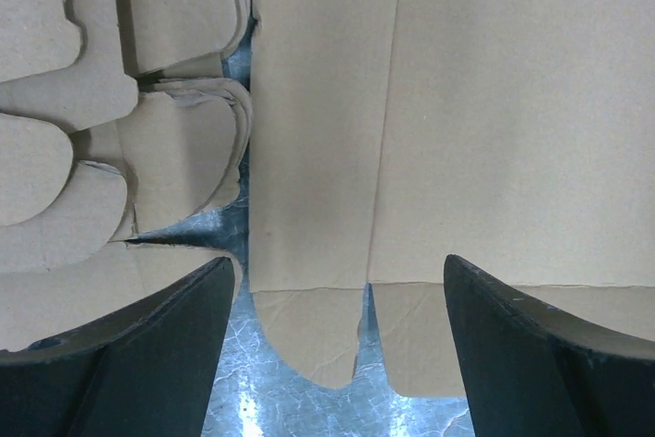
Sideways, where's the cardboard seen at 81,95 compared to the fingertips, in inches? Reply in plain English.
To be in line with the cardboard seen at 81,95, the fingertips should slide 3.6 in to the left.
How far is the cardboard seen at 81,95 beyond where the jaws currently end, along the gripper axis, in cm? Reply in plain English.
The remaining forward travel before the fingers are even with the cardboard seen at 81,95 is 4.3 cm.
